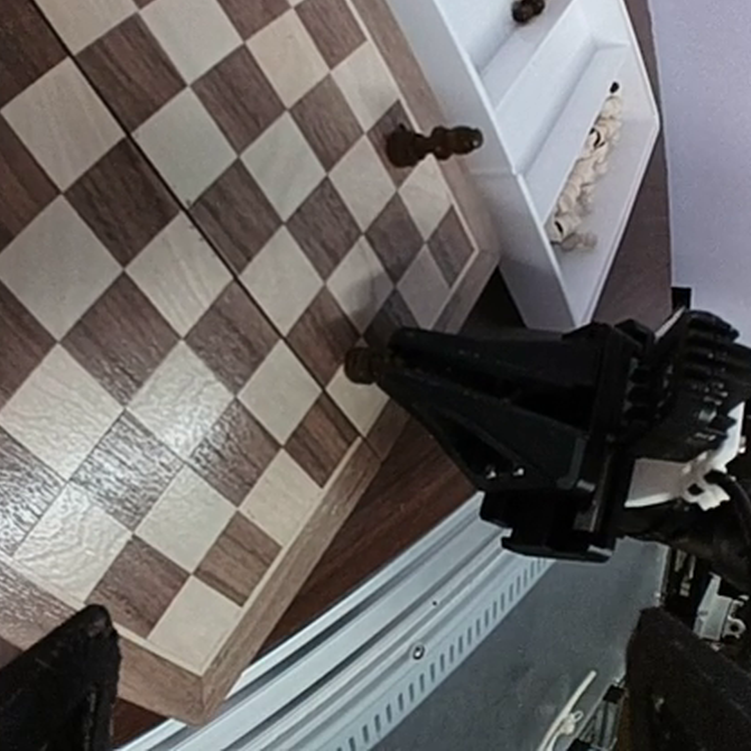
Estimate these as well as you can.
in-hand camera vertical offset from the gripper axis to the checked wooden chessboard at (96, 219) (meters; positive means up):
0.050
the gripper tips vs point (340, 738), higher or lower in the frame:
higher
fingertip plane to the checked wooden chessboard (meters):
0.101
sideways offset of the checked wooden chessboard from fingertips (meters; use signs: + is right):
-0.083
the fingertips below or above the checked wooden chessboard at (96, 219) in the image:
below
